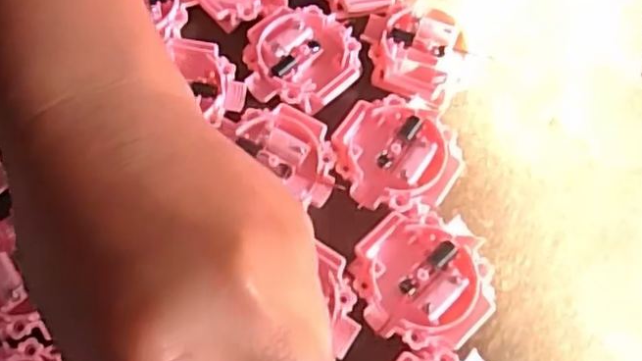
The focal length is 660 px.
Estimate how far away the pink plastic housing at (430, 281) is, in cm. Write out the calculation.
Edge pixels: (350, 274), (491, 274)
True size ≈ 5.6 cm
Apparent size = 491 - 350 = 141 px
Distance = focal length × true size / apparent size = 660 × 5.6 / 141 = 26.2 cm
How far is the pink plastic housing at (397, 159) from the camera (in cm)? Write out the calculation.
Edge pixels: (334, 152), (461, 152)
True size ≈ 5.5 cm
Apparent size = 461 - 334 = 127 px
Distance = focal length × true size / apparent size = 660 × 5.5 / 127 = 28.6 cm
